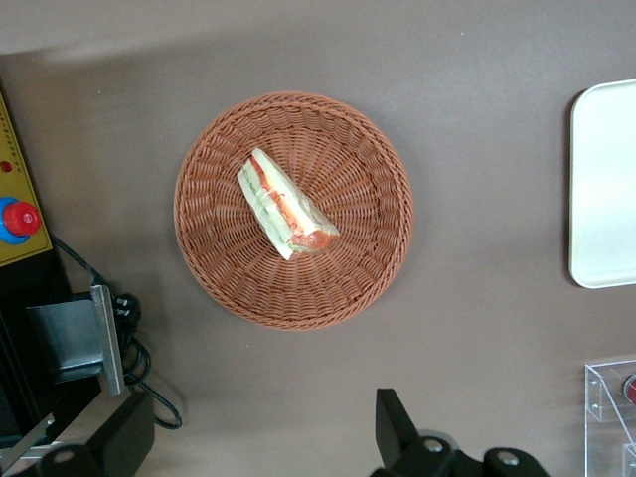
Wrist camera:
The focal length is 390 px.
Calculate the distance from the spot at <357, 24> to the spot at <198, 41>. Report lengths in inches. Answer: Somewhere around 7.8in.
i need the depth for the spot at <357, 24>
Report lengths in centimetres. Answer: Depth: 46.8cm.
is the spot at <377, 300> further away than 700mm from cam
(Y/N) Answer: N.
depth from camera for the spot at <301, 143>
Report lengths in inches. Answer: 19.3in from the camera.
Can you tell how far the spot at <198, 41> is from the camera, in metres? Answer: Looks like 0.478m.
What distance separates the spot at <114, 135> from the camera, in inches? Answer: About 20.0in from the camera.
